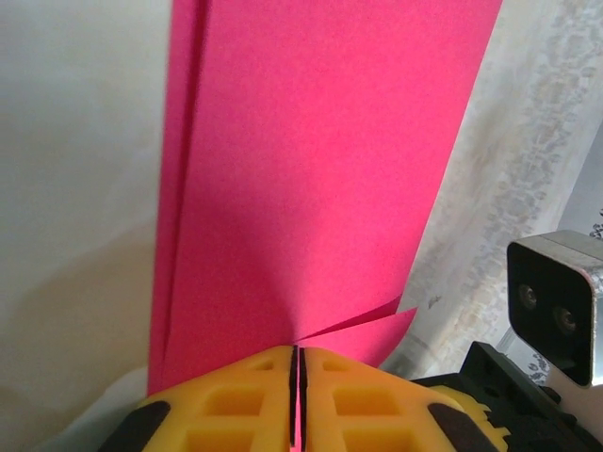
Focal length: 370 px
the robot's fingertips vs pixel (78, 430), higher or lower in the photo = Higher.
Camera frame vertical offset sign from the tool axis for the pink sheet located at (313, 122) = Up.
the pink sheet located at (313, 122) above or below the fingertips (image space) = Above.
